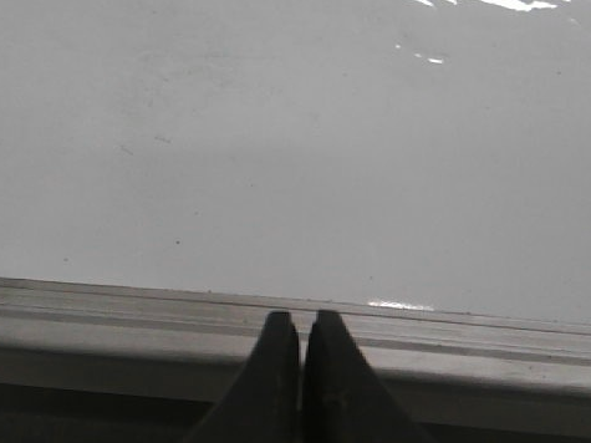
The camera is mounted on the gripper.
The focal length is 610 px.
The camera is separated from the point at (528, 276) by 0.175 m.
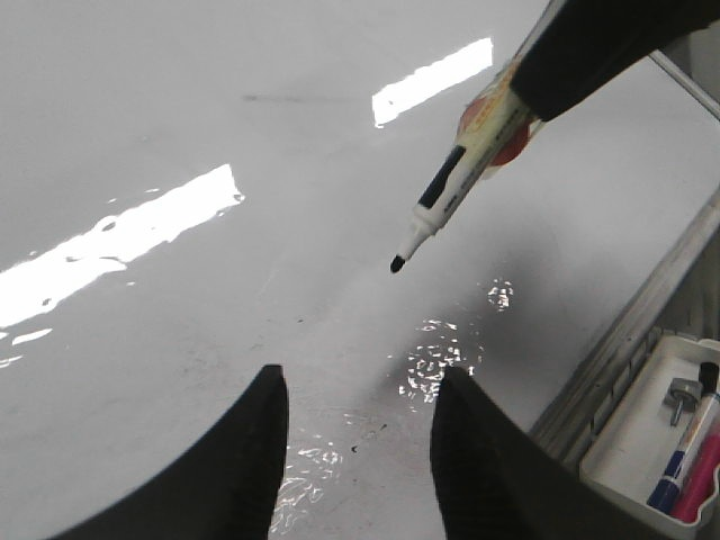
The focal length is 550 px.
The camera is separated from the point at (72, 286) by 0.241 m.
